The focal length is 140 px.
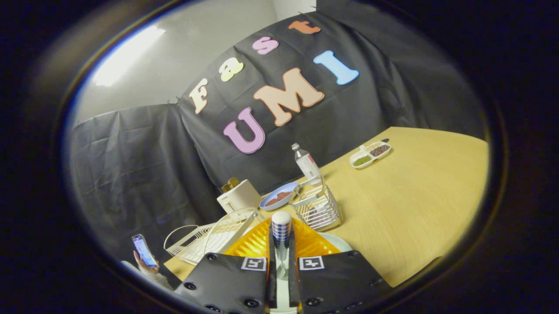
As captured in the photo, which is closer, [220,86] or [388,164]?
[388,164]

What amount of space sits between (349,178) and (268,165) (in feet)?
2.167

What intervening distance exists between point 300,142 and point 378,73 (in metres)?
0.720

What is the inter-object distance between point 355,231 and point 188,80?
1883 millimetres

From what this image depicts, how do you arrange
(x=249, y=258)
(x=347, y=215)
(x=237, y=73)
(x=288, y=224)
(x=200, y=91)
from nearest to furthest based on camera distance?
(x=249, y=258)
(x=288, y=224)
(x=347, y=215)
(x=237, y=73)
(x=200, y=91)

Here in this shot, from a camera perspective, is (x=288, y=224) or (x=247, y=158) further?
(x=247, y=158)

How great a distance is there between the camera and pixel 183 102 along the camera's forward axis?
3.652ft

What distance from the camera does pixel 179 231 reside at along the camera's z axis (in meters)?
0.724

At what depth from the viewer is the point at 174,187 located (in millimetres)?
842

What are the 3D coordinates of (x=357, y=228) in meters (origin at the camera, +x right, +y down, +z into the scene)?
(0.136, 0.139, 0.211)

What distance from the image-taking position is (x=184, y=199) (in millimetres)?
849

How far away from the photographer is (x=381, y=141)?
0.460 meters

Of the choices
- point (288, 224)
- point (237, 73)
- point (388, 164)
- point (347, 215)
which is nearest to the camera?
point (288, 224)

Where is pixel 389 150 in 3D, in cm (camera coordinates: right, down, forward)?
(36.5, -4.9, 39.3)

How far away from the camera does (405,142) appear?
36.0cm

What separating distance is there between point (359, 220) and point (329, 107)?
723 mm

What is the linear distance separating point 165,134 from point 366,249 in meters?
1.509

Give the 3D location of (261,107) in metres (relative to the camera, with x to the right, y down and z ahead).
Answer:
(-0.151, -0.433, 0.895)

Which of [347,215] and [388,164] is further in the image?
[388,164]

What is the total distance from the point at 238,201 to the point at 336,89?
2.785 feet

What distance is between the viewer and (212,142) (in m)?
1.085

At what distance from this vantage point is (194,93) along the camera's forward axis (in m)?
1.053

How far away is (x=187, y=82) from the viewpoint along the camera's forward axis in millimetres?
1057
